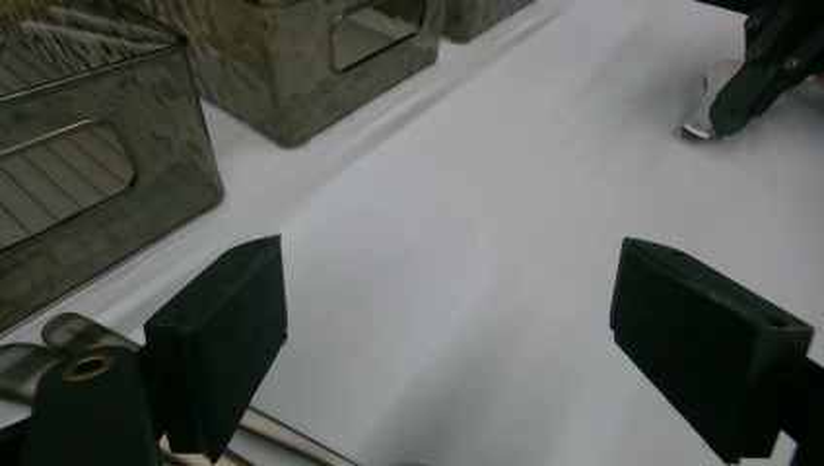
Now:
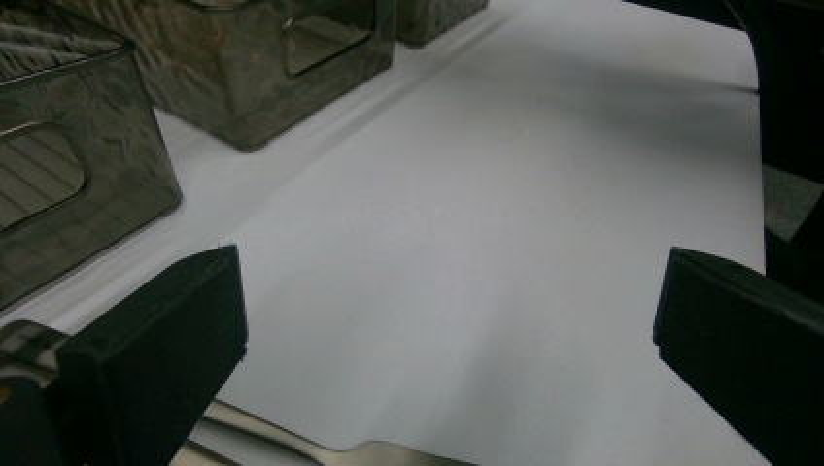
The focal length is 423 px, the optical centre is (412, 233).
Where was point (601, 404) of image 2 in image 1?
[651, 438]
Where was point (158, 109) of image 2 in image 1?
[203, 101]
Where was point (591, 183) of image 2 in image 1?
[643, 195]
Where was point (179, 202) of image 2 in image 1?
[221, 199]
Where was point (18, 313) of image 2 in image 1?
[65, 306]
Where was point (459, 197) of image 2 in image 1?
[504, 204]
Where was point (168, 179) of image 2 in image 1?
[211, 175]
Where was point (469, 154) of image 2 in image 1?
[514, 158]
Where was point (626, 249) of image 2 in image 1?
hidden
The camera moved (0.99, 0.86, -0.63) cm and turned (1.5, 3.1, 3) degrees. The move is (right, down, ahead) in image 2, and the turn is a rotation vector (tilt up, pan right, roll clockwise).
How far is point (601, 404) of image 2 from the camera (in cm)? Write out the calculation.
In image 1: (651, 438)
Lens distortion: small
With the camera's turn undone = (651, 438) rotated by (-1.5, -3.1, -3) degrees = (635, 434)
Shift in x = 635 - 601 = 34 px
Pixels from centre = 635 - 412 = 223 px
Depth = (focal length · move right - pixels from centre · move ahead) / shift = (423 · 0.99 - 223 · (-0.63)) / 34 = (418.77 - (-140.49)) / 34 = 559.26 / 34 = 16.4 cm
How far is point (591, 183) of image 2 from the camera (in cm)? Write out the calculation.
In image 1: (643, 195)
Lens distortion: small
With the camera's turn undone = (643, 195) rotated by (-1.5, -3.1, -3) degrees = (612, 196)
Shift in x = 612 - 591 = 21 px
Pixels from centre = 612 - 412 = 200 px
Depth = (focal length · move right - pixels from centre · move ahead) / shift = (423 · 0.99 - 200 · (-0.63)) / 21 = (418.77 - (-126)) / 21 = 544.77 / 21 = 25.9 cm
